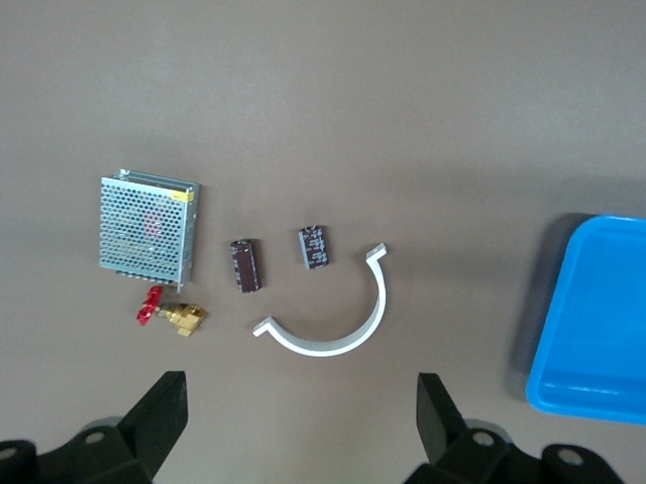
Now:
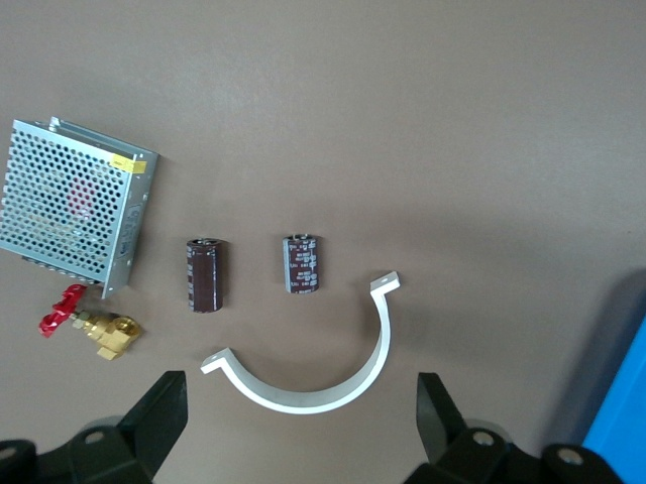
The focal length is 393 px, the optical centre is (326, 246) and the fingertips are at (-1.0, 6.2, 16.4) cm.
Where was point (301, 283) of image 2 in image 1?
[316, 261]
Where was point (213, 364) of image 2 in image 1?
[261, 329]
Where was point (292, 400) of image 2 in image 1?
[322, 347]
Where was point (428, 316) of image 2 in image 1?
[412, 271]
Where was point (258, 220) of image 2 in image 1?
[278, 220]
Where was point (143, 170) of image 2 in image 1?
[193, 198]
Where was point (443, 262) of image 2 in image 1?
[417, 230]
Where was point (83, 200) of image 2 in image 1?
[155, 225]
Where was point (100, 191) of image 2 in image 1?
[166, 217]
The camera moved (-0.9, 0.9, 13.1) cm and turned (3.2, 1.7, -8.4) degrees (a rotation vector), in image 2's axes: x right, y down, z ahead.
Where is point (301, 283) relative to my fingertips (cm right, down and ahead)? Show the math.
In image 1: (316, 261)
Lens distortion: small
Without the rotation = (316, 261) rotated by (-3.2, -1.7, 8.4) degrees = (301, 281)
Parallax in y = 281 − 283 = -2 px, too small to triangulate
Depth by eye ≈ 33.3 cm
Right of the camera = (x − centre x) × depth / focal length = (301 − 326) × 33.3 / 393 = -2.1 cm
Down from the camera = (y − centre y) × depth / focal length = (283 − 246) × 33.3 / 393 = 3.1 cm
From the fingertips = (right, down, depth) − fingertips = (-2.1, 3.1, 33.3) − (-1.0, 6.2, 16.4) = (-1.1, -3.1, 16.9) cm
Between the fingers? no
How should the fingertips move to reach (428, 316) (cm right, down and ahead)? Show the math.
In image 1: (412, 271)
Lens distortion: small
Without the rotation = (412, 271) rotated by (-3.2, -1.7, 8.4) degrees = (394, 304)
Parallax in x = 394 − 428 = -34 px
Pixels from centre = 394 − 326 = 68 px
Depth = (focal length × move right − pixels from centre × move ahead) / parallax = (393 × (-0.9) − 68 × 13.1) / (-34) = (-353.7 − 890.8) / (-34) = -1244.5 / (-34) = 36.6 cm
Right of the camera = (x − centre x) × depth / focal length = (428 − 326) × 36.6 / 393 = 9.5 cm
Down from the camera = (y − centre y) × depth / focal length = (316 − 246) × 36.6 / 393 = 6.5 cm
From the fingertips = (right, down, depth) − fingertips = (9.5, 6.5, 36.6) − (-1.0, 6.2, 16.4) = (10.5, 0.3, 20.2) cm
Between the fingers? no
